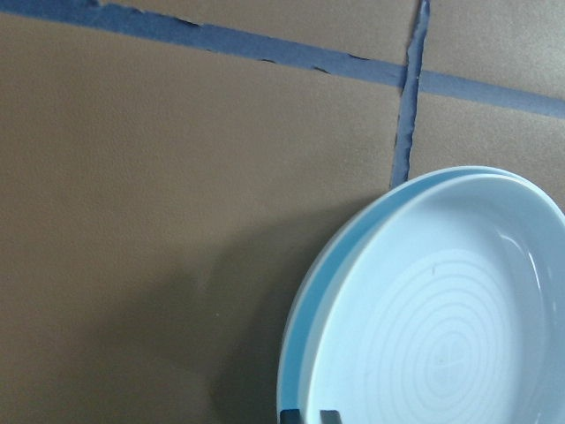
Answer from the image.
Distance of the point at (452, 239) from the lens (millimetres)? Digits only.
182
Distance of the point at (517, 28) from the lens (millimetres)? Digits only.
201
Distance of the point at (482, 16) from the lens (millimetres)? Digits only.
192
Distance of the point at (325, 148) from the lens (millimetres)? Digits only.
174
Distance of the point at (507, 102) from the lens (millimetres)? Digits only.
204
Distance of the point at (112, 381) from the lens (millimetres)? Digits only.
156
